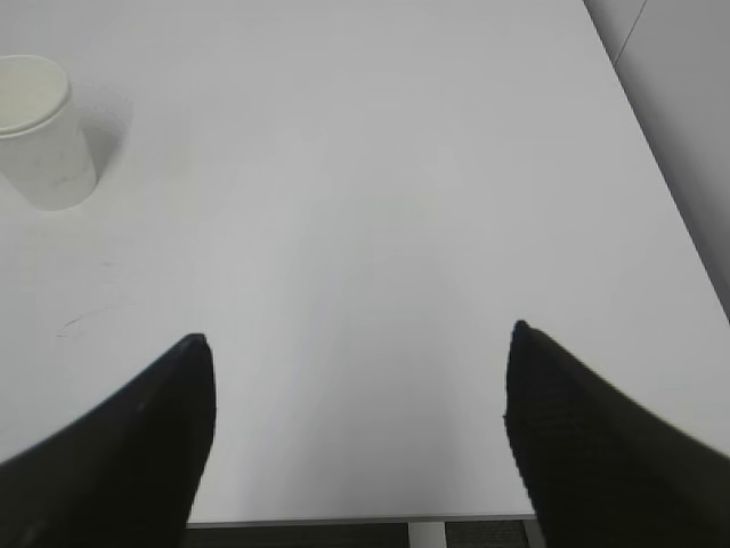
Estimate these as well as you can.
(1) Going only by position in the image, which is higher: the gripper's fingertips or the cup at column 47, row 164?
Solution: The cup at column 47, row 164.
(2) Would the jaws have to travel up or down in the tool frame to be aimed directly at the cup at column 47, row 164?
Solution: Down.
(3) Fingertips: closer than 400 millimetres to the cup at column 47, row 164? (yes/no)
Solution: Yes.
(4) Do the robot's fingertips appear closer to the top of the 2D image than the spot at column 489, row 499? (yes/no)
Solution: Yes.
